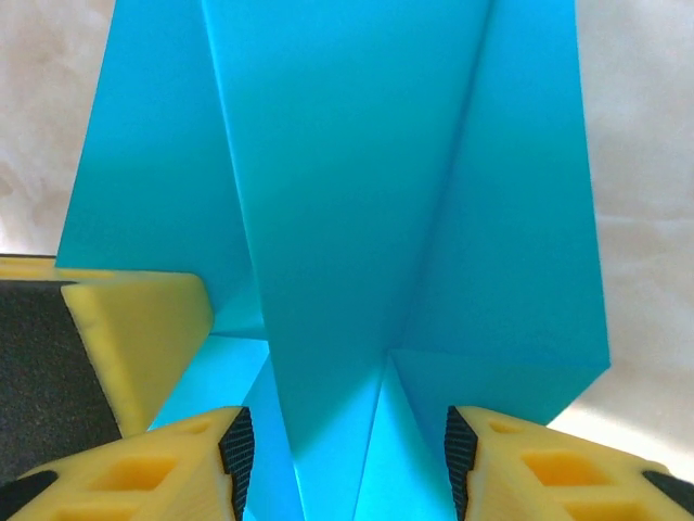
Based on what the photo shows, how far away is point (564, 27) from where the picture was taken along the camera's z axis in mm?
81

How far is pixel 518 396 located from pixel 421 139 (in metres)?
0.059

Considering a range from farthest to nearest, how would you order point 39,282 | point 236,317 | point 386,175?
1. point 236,317
2. point 386,175
3. point 39,282

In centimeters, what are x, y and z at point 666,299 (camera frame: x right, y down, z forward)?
(7.4, 0.8, 9.8)

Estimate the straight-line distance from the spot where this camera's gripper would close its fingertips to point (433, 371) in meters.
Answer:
0.022

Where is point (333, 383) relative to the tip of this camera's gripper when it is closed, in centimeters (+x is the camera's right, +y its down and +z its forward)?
(-0.4, -0.5, 1.5)

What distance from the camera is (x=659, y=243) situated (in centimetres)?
9.6

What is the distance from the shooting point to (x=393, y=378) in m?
0.106

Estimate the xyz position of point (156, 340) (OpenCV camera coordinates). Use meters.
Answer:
(-0.042, 0.016, 0.093)

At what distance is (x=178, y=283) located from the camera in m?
0.102

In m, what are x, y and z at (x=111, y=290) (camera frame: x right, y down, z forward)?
(-0.046, 0.005, 0.082)

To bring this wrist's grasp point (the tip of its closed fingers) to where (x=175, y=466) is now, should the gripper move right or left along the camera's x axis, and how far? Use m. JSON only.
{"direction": "left", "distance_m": 0.028}

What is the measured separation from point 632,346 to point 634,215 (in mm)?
31

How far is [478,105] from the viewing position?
90 mm

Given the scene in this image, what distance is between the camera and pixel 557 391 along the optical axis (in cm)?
8.8

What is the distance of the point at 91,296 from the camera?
7.8 centimetres

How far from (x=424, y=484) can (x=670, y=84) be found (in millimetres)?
107

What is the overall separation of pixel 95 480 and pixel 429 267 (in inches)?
2.96

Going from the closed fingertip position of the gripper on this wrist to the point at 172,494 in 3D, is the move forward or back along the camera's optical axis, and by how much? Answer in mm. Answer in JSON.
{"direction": "back", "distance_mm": 34}

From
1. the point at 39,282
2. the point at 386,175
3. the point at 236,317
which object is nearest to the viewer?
the point at 39,282

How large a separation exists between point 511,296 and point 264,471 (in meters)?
0.080

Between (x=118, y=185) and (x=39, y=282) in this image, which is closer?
(x=39, y=282)

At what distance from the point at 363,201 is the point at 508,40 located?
44mm

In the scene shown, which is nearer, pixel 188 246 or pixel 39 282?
pixel 39 282

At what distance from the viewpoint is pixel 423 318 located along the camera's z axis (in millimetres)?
100

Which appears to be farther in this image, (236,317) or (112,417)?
(236,317)

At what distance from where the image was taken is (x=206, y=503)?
0.225 ft
